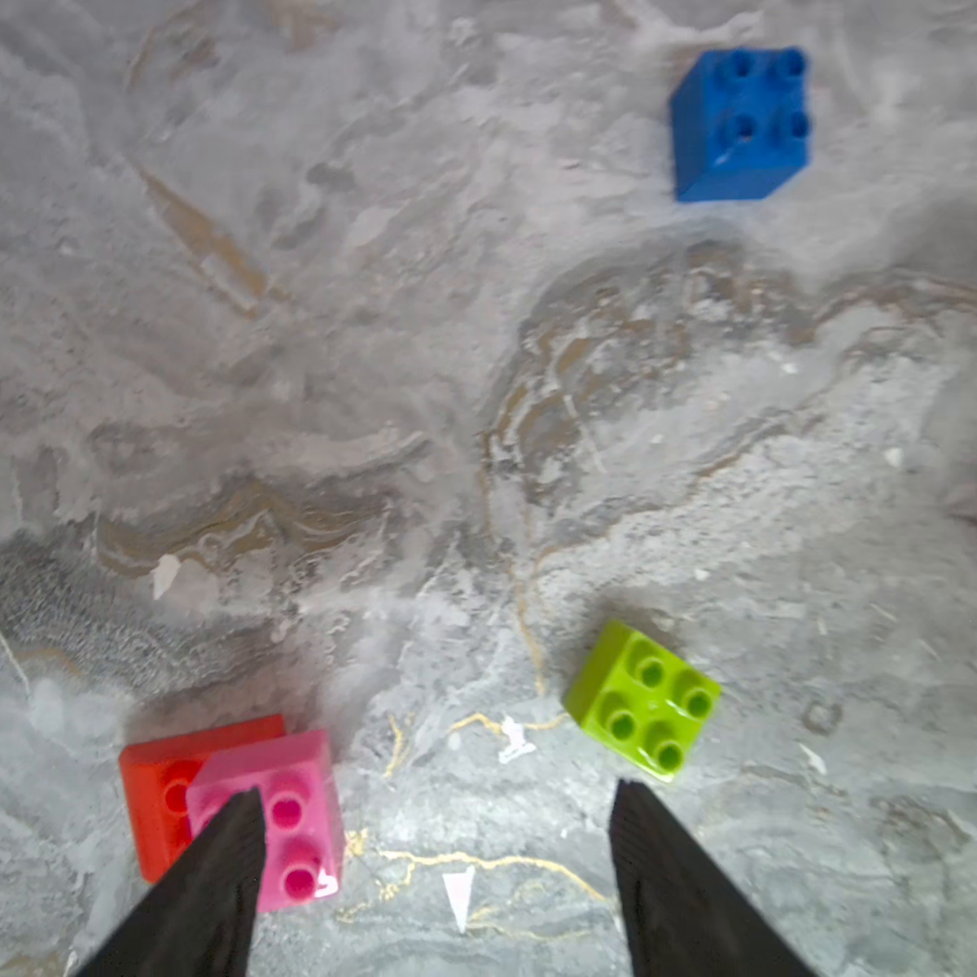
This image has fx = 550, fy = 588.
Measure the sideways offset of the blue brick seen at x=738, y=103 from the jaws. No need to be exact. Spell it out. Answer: Right: eighty-five millimetres
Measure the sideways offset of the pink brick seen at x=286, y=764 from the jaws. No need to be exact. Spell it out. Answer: Left: thirty-six millimetres
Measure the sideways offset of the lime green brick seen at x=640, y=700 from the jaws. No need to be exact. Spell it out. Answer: Right: fifty-eight millimetres
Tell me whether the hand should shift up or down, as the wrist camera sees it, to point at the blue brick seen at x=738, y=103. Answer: Up
